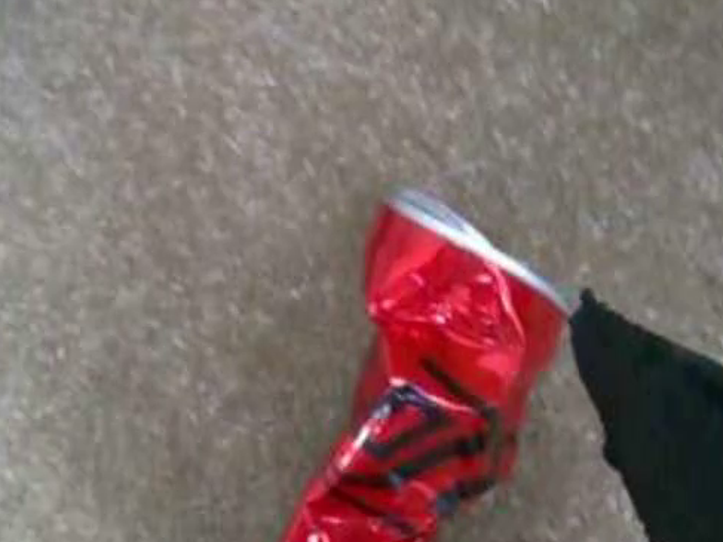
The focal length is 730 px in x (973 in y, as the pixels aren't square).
The distance between the lens and the spot at pixel <328, 253> is 237mm.
The spot at pixel <599, 262> has a depth from the camera of 221mm.
The crushed red can @ <401, 499> appears at a camera distance of 176mm.
Of the two, the spot at pixel <655, 217> and the spot at pixel <141, 122>, the one nearest the camera is the spot at pixel <655, 217>.
